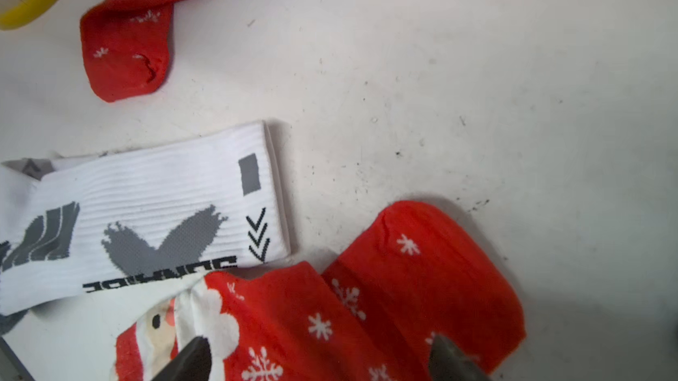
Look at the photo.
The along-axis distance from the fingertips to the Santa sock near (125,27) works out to 202 mm.
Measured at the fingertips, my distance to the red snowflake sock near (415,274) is 66 mm.
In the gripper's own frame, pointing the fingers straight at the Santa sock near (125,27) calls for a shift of 165 mm to the left and 103 mm up.
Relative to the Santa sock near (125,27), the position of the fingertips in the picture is lower.
